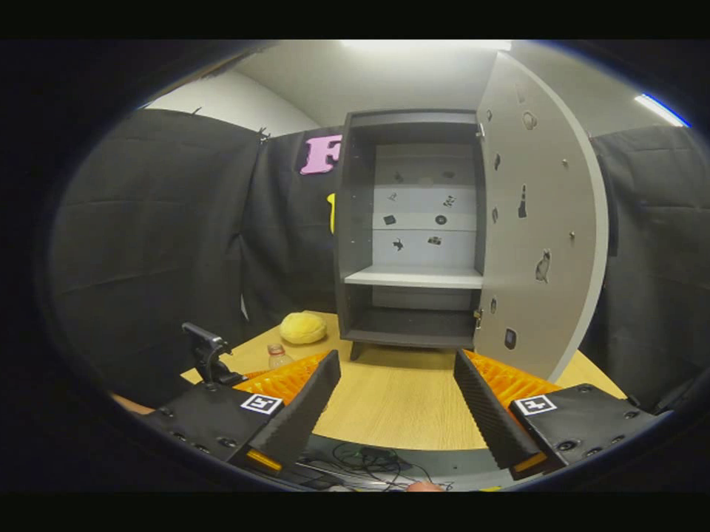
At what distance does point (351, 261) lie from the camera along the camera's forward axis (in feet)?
2.294

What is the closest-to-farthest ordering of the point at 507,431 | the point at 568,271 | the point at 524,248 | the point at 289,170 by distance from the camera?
the point at 507,431 < the point at 568,271 < the point at 524,248 < the point at 289,170

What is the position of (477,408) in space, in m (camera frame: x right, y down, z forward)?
(0.059, 0.084, 0.089)

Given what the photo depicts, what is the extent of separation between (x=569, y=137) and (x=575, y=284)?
165 mm

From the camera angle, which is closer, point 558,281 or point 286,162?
point 558,281

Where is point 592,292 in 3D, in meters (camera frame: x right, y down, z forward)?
(0.195, 0.024, 0.122)

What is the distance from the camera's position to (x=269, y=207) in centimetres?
102.4

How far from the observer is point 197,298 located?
3.272 ft

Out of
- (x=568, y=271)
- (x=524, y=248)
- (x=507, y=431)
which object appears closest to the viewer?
(x=507, y=431)

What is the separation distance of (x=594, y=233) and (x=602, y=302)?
1.072m

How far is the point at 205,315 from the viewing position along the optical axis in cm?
100.5

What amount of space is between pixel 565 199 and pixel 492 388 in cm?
21.4

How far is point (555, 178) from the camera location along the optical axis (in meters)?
0.167

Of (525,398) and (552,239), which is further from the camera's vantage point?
(552,239)

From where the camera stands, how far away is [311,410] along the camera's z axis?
0.097 metres

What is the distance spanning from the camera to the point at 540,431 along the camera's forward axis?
0.130 ft

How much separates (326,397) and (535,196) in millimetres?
329

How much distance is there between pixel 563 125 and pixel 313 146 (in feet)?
3.707

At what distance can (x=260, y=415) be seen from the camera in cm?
6.9

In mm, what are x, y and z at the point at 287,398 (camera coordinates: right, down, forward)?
(-35, 69, 93)

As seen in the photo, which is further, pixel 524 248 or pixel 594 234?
pixel 524 248

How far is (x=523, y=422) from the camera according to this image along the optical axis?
0.050 m

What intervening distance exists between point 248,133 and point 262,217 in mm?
696
